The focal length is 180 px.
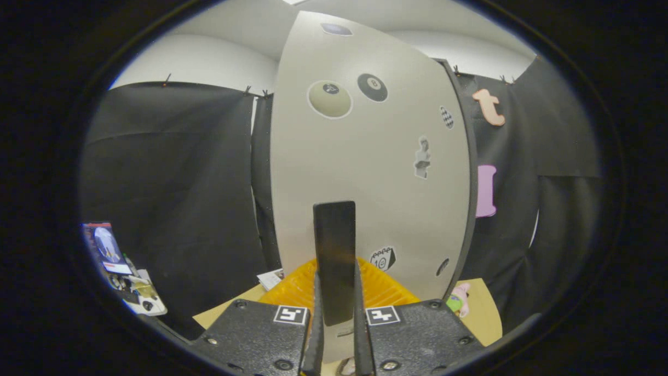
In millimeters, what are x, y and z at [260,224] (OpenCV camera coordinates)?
(-532, 296, 1193)

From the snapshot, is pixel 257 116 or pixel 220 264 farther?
pixel 257 116

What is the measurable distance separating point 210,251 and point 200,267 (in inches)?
5.66

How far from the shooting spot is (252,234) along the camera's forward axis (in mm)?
1091

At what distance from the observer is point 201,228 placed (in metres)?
0.81

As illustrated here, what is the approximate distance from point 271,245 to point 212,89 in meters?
1.36

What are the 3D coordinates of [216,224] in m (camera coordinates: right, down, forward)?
(-0.713, 0.247, 0.898)

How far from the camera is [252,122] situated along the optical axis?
122.2 cm

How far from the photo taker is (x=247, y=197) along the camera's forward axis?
110.4cm

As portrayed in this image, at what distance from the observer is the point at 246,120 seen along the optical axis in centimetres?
110.7

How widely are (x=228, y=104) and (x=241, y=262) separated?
4.099ft

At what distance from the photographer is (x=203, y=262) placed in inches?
30.48

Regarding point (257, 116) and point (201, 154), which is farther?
point (257, 116)

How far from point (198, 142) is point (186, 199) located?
1.304ft

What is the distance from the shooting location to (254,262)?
3.486 ft

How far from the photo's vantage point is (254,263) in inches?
41.80
